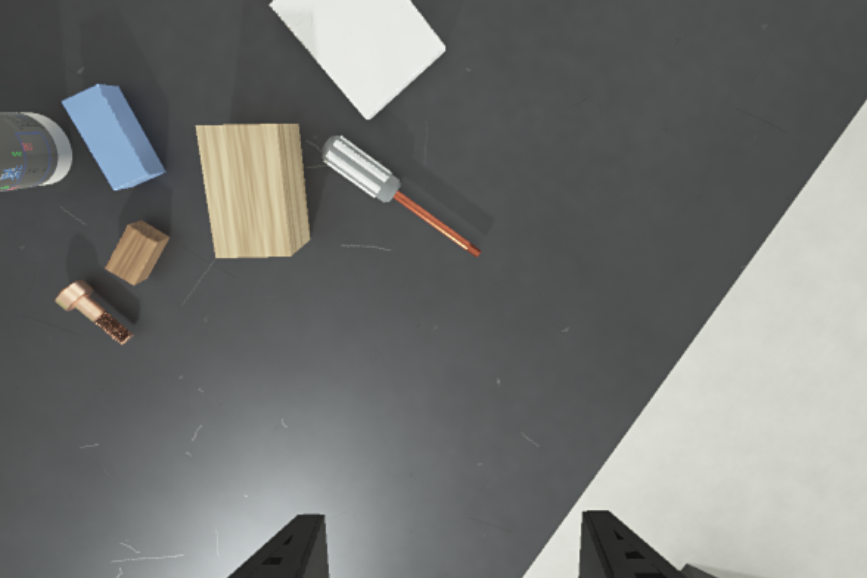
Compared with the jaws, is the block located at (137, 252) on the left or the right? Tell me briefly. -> Left, I think.
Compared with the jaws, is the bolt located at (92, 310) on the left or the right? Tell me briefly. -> Left, I think.
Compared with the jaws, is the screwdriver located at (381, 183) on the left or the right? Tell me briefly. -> Left, I think.
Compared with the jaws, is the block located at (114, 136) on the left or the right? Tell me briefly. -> Left, I think.
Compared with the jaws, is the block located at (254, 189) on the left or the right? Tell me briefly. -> Left, I think.
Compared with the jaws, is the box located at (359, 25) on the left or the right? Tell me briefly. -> Left, I think.
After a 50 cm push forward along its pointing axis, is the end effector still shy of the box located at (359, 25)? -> No.
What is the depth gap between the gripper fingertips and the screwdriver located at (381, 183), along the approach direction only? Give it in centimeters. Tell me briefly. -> 29.0 cm.
